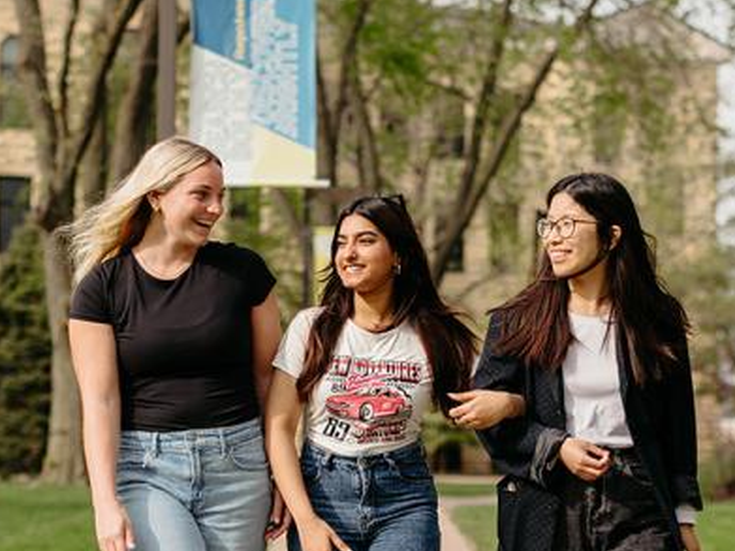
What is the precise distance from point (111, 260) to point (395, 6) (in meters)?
28.2

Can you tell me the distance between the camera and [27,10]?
2818 centimetres

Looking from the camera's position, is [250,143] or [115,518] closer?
[115,518]

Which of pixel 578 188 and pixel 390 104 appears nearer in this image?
pixel 578 188

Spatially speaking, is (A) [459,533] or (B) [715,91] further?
(B) [715,91]

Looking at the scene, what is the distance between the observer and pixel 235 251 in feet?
21.5

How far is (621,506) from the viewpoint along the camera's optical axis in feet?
20.5

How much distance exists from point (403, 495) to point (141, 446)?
30.2 inches

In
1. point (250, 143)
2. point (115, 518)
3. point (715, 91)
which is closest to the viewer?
point (115, 518)

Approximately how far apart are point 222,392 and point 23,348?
41.3 meters

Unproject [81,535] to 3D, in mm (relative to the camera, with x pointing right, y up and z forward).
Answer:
(-2284, -2074, 17636)

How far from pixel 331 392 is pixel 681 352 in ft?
3.36

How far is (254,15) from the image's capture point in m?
18.0

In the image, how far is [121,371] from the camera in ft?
20.8

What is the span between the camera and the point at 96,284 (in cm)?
637

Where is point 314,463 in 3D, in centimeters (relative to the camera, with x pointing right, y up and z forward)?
(-15, -55, 643)

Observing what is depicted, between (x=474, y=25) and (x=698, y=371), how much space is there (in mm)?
14760

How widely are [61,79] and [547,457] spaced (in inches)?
919

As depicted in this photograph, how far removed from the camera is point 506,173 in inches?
1755

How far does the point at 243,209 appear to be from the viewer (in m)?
55.8

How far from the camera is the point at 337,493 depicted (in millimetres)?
6359

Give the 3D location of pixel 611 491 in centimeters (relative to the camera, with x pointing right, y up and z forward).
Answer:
(69, -61, 625)

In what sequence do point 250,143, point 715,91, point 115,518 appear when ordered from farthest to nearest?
point 715,91, point 250,143, point 115,518
